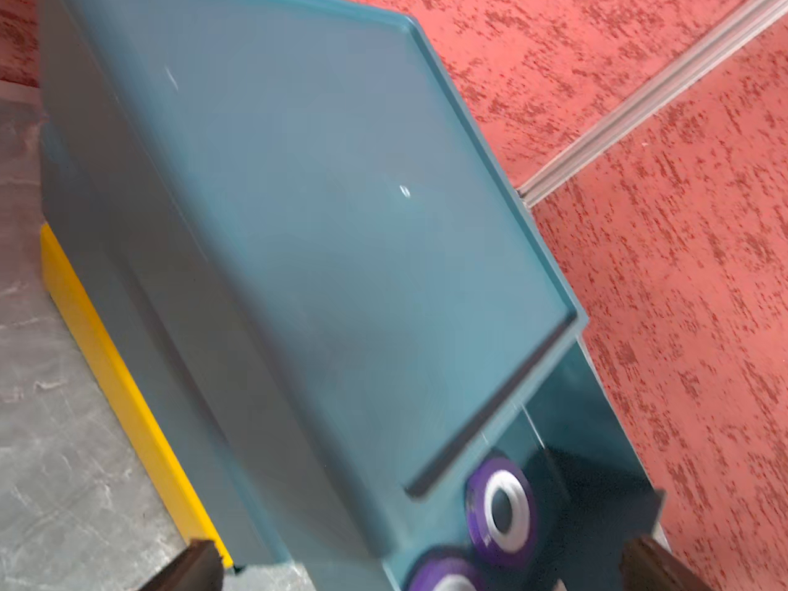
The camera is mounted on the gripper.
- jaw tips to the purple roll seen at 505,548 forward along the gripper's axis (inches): 3.6
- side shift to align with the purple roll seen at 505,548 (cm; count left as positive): -4.8
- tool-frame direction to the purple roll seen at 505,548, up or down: down
